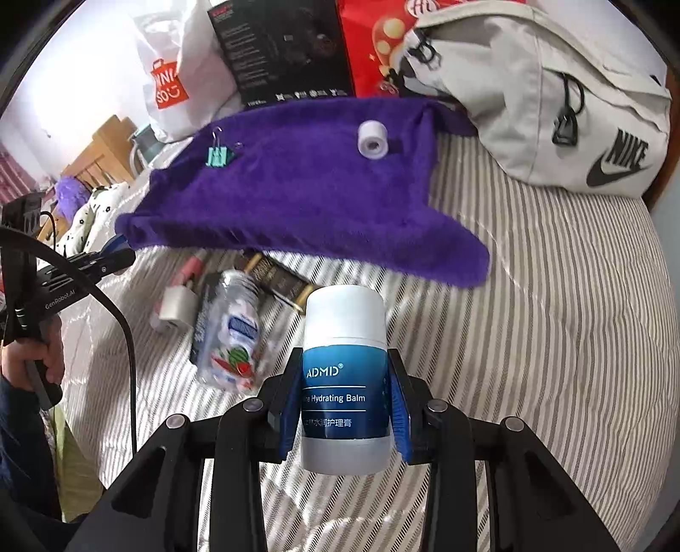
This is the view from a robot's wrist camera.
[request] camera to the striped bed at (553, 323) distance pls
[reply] The striped bed at (553, 323) has a depth from the camera of 143 mm.
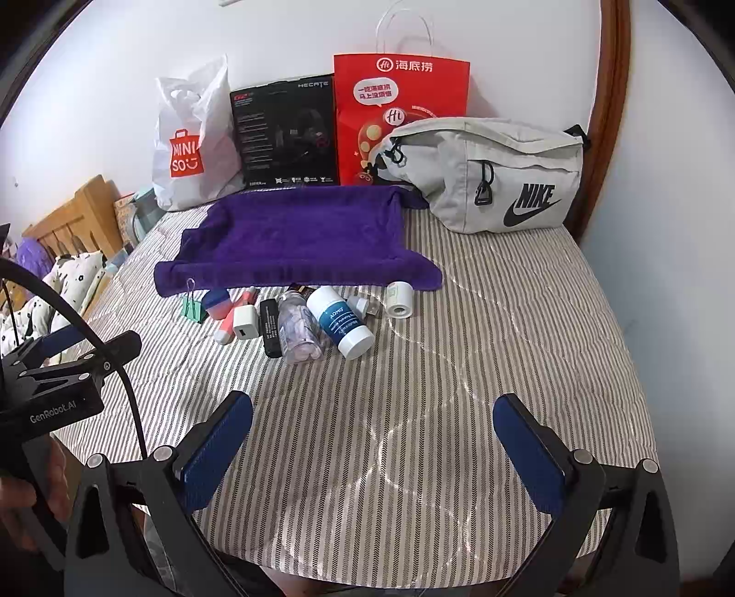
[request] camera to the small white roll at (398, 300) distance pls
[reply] The small white roll at (398, 300) has a depth from the camera of 300 mm.
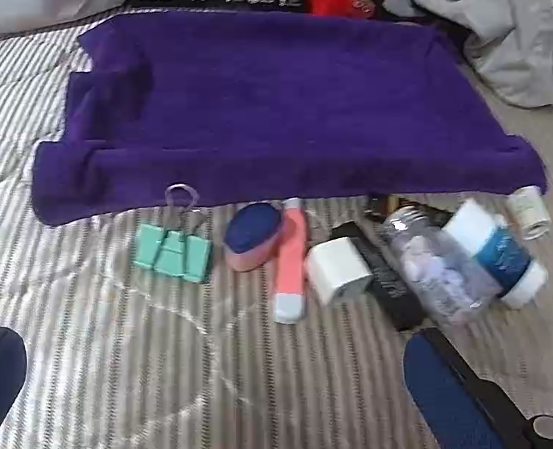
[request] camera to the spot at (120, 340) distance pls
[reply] The spot at (120, 340) has a depth from the camera of 227 mm.
